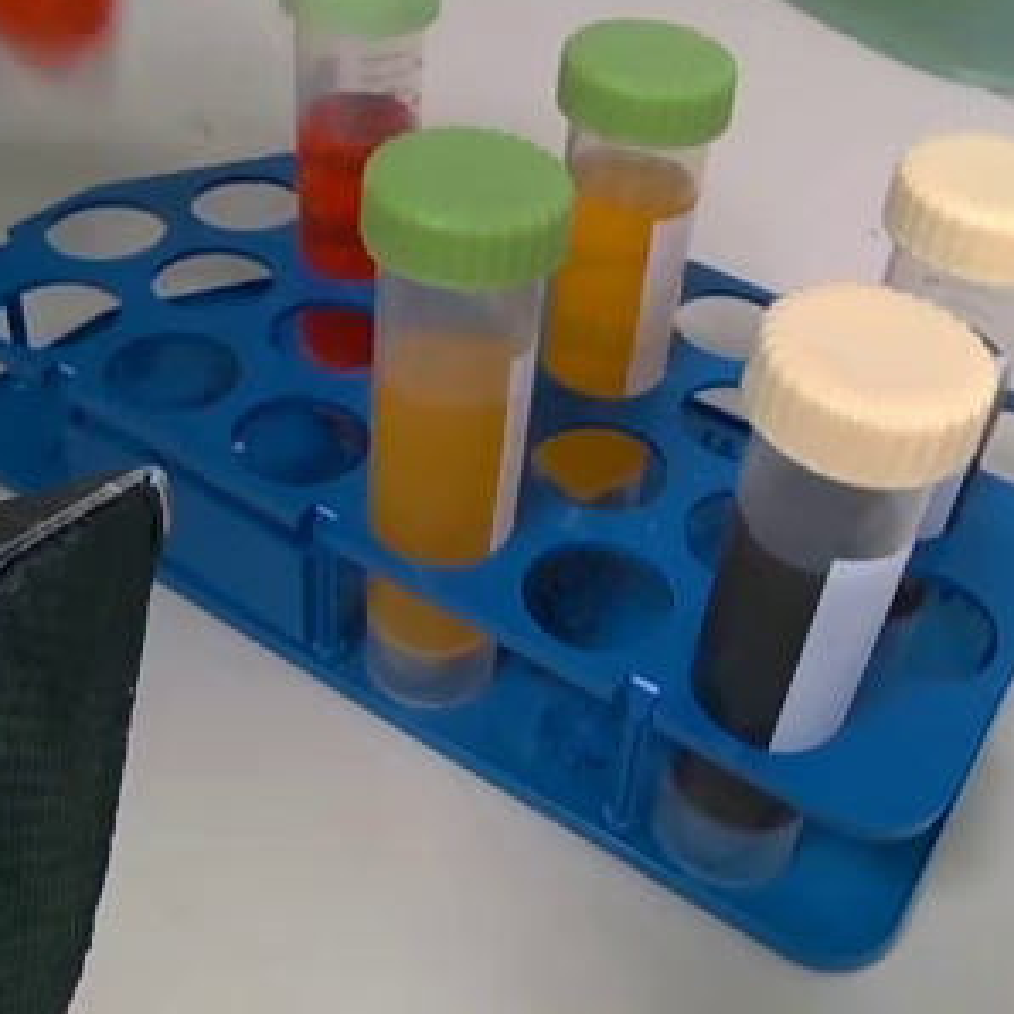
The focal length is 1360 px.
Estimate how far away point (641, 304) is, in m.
0.285
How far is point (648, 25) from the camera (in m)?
0.276
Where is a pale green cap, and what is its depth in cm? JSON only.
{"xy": [467, 209], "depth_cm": 21.0}
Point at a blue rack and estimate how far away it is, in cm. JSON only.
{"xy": [202, 382], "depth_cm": 29.6}
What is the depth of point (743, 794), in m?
0.238
